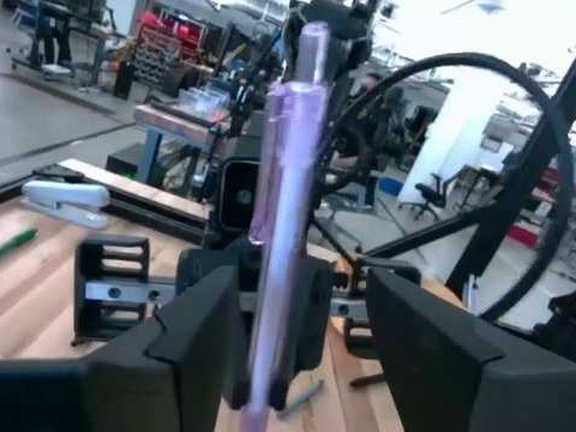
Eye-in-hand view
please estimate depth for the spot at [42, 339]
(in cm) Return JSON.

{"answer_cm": 35}

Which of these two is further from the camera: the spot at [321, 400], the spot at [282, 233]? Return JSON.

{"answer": "spot at [321, 400]"}

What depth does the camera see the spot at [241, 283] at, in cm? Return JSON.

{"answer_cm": 22}

